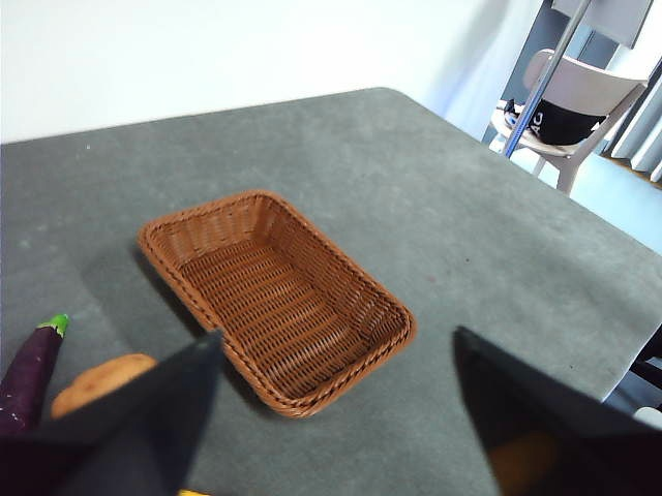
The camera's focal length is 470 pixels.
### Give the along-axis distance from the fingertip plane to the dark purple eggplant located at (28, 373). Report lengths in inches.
8.9

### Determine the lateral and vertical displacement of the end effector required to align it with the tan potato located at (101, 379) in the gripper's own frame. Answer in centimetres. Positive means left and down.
19.8, 16.9

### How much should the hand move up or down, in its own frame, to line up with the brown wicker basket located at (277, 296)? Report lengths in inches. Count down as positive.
7.2

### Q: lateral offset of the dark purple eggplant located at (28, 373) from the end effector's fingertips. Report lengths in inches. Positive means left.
10.5

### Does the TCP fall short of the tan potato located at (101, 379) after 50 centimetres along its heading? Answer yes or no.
no

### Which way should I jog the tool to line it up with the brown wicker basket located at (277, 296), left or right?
left

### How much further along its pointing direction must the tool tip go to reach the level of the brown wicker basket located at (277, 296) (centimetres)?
40.1

